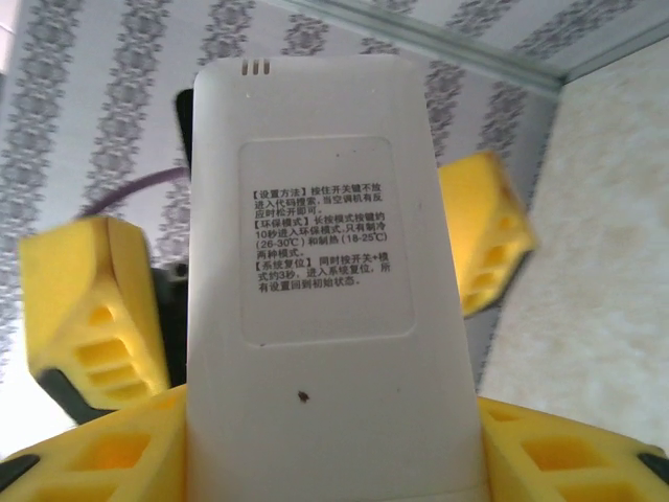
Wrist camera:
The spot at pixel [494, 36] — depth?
71.7 cm.
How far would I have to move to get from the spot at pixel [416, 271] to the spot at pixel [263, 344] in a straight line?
3.0 cm.
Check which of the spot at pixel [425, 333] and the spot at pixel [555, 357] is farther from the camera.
The spot at pixel [555, 357].
